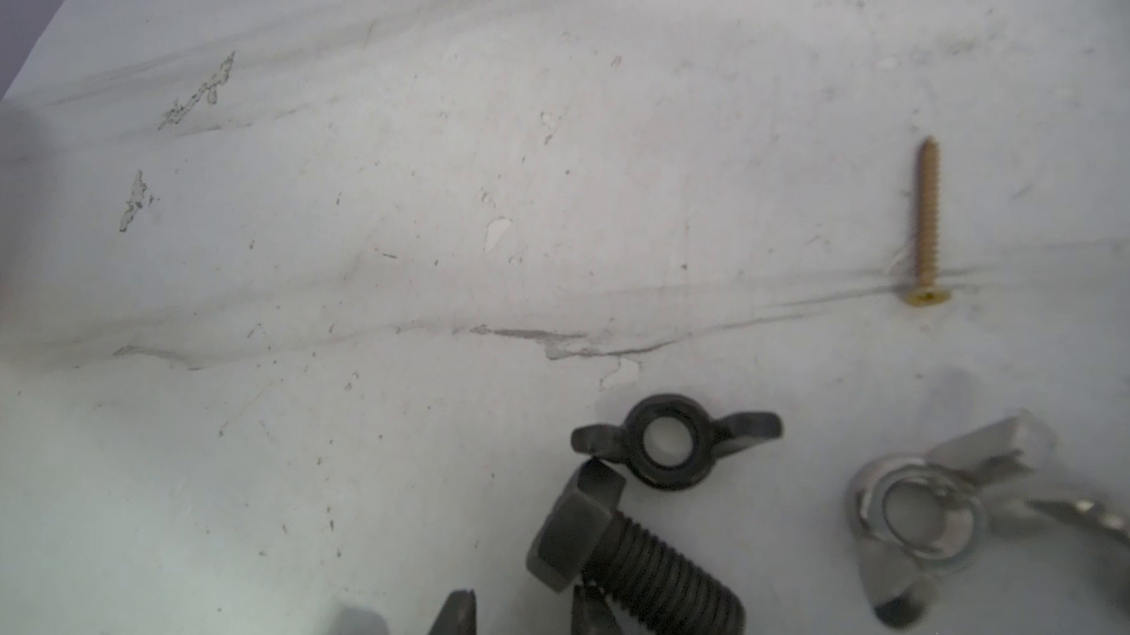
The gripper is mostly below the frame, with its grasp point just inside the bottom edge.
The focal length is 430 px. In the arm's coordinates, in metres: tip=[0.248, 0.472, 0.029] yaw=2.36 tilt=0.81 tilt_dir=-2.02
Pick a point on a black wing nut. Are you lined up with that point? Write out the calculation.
Black wing nut: at (677, 437)
Where the gripper would land if lowered straight down: (528, 601)
Gap right in the image: about 0.037 m
Gap up in the image: about 0.035 m
Image right, in the arm's axes = (cos(yaw), sin(yaw)) = (cos(2.36), sin(2.36)) = (-0.710, 0.704)
Image up, in the arm's axes = (-sin(yaw), cos(yaw)) = (-0.704, -0.710)
Move = gap right * image right + gap up * image up = 0.037 * (-0.710, 0.704) + 0.035 * (-0.704, -0.710) = (-0.051, 0.001) m
New position = tip + move = (0.248, 0.472) + (-0.051, 0.001) = (0.197, 0.473) m
Length of the move = sqrt((-0.051)^2 + 0.001^2) = 0.051 m
Lined up (within 0.02 m)? 0.051 >= 0.02, so no
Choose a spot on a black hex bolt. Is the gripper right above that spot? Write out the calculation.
Black hex bolt: at (634, 565)
Where the gripper would land if lowered straight down: (528, 601)
Gap right in the image: about 0.026 m
Gap up in the image: about 0.011 m
Image right, in the arm's axes = (cos(yaw), sin(yaw)) = (cos(2.36), sin(2.36)) = (-0.710, 0.704)
Image up, in the arm's axes = (-sin(yaw), cos(yaw)) = (-0.704, -0.710)
Move = gap right * image right + gap up * image up = 0.026 * (-0.710, 0.704) + 0.011 * (-0.704, -0.710) = (-0.026, 0.010) m
New position = tip + move = (0.248, 0.472) + (-0.026, 0.010) = (0.222, 0.482) m
Length of the move = sqrt((-0.026)^2 + 0.010^2) = 0.028 m
Lined up (within 0.02 m)? 0.028 >= 0.02, so no
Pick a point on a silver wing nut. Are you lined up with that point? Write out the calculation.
Silver wing nut: at (927, 519)
Where the gripper would land if lowered straight down: (528, 601)
Gap right in the image: about 0.081 m
Gap up in the image: about 0.018 m
Image right, in the arm's axes = (cos(yaw), sin(yaw)) = (cos(2.36), sin(2.36)) = (-0.710, 0.704)
Image up, in the arm's axes = (-sin(yaw), cos(yaw)) = (-0.704, -0.710)
Move = gap right * image right + gap up * image up = 0.081 * (-0.710, 0.704) + 0.018 * (-0.704, -0.710) = (-0.070, 0.044) m
New position = tip + move = (0.248, 0.472) + (-0.070, 0.044) = (0.178, 0.516) m
Length of the move = sqrt((-0.070)^2 + 0.044^2) = 0.083 m
Lined up (within 0.02 m)? 0.083 >= 0.02, so no
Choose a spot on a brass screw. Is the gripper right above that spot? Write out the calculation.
Brass screw: at (927, 220)
Where the gripper would land if lowered straight down: (528, 601)
Gap right in the image: about 0.094 m
Gap up in the image: about 0.077 m
Image right, in the arm's axes = (cos(yaw), sin(yaw)) = (cos(2.36), sin(2.36)) = (-0.710, 0.704)
Image up, in the arm's axes = (-sin(yaw), cos(yaw)) = (-0.704, -0.710)
Move = gap right * image right + gap up * image up = 0.094 * (-0.710, 0.704) + 0.077 * (-0.704, -0.710) = (-0.121, 0.012) m
New position = tip + move = (0.248, 0.472) + (-0.121, 0.012) = (0.127, 0.484) m
Length of the move = sqrt((-0.121)^2 + 0.012^2) = 0.122 m
Lined up (within 0.02 m)? 0.122 >= 0.02, so no
